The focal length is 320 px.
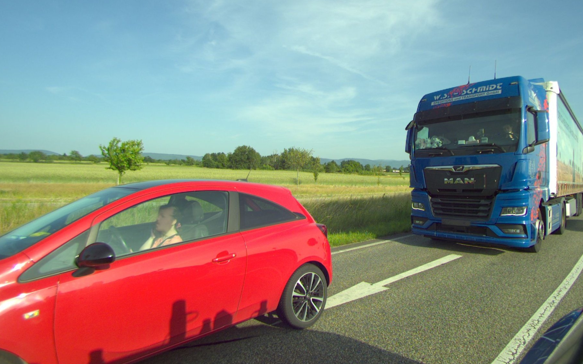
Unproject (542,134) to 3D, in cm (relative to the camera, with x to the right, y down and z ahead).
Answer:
(488, -90, 618)

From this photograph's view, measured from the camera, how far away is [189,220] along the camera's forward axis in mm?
3853

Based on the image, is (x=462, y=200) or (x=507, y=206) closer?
(x=507, y=206)

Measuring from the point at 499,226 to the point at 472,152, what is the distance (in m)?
1.53

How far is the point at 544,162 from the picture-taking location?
7.06 metres

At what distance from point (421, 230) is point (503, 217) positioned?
5.69 ft

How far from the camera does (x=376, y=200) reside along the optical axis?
769 inches

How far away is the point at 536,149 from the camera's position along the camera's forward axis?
256 inches

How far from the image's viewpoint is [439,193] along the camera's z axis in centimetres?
741

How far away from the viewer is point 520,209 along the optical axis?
6329 mm

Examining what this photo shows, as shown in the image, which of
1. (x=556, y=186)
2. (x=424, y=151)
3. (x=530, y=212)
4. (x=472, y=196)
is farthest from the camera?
(x=556, y=186)

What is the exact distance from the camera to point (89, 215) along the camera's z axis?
2110 millimetres

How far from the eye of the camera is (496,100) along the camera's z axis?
6605mm

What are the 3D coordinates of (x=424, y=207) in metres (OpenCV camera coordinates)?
(3.13, 0.58, 7.54)

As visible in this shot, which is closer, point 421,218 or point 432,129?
point 421,218

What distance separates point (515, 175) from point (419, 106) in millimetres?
2655

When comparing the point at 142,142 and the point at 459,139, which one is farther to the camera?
the point at 142,142

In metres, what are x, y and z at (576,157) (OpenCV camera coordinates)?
(10.00, -0.83, 11.18)

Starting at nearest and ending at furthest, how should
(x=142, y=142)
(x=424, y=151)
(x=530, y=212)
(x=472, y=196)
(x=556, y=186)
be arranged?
(x=530, y=212) < (x=472, y=196) < (x=424, y=151) < (x=556, y=186) < (x=142, y=142)

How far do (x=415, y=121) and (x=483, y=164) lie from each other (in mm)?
1870

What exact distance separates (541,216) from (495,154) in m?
2.01

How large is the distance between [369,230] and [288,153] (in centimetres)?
2384

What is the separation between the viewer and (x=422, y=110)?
780cm
